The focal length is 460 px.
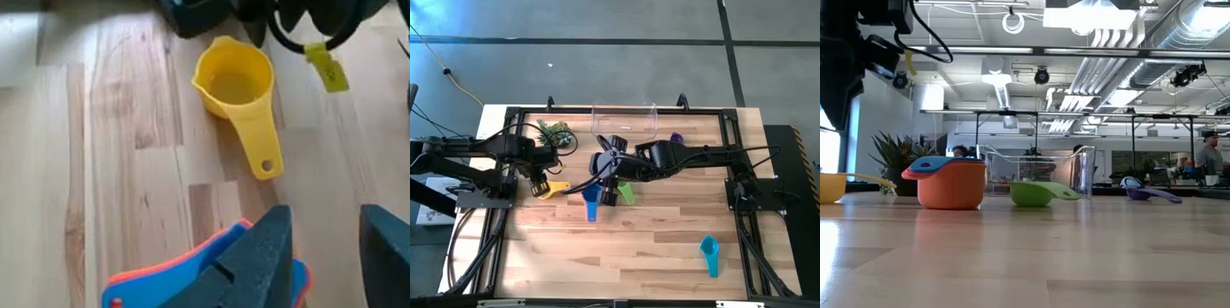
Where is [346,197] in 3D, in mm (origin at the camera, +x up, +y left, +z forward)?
(-42, -135, 423)

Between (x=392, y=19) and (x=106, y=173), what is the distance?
14.26 inches

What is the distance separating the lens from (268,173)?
0.404m

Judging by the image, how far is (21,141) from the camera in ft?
1.449

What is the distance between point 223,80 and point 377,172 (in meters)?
0.179

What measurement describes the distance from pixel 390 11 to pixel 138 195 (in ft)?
1.177

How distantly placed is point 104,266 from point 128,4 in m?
0.273

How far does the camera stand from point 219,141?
1.460 ft

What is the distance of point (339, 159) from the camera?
17.26 inches

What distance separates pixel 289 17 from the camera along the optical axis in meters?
0.336

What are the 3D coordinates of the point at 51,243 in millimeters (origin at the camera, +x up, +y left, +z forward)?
(-73, 122, 405)

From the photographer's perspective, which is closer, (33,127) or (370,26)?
(33,127)

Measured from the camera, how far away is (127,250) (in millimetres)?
403

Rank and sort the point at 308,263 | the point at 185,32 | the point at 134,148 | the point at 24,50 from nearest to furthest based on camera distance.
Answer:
the point at 185,32, the point at 308,263, the point at 134,148, the point at 24,50

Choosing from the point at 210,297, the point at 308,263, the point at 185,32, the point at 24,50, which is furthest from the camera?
the point at 24,50

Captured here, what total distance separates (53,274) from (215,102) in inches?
7.59

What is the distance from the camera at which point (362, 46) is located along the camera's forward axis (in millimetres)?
496

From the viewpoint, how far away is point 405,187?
0.427 metres

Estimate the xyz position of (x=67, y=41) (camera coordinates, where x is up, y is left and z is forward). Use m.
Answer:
(0.112, 0.134, 0.487)

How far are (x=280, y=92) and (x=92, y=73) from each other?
18.5 cm

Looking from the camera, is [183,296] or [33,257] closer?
[183,296]

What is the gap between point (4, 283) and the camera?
392 millimetres

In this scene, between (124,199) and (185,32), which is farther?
(124,199)
